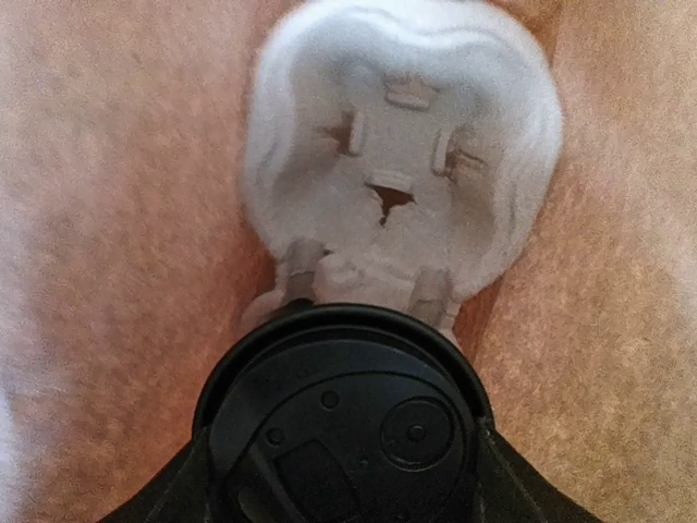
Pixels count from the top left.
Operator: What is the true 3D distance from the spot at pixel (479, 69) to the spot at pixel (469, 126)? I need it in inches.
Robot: 0.7 in
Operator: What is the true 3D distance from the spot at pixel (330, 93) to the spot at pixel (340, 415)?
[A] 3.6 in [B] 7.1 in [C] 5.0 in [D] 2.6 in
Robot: A
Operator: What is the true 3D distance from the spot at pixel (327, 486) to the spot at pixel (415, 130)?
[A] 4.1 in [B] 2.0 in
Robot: A
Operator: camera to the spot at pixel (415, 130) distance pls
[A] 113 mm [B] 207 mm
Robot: A
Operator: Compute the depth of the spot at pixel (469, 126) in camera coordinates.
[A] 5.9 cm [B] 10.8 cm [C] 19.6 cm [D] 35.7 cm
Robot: B
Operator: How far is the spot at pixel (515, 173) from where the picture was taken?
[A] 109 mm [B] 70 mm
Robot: A
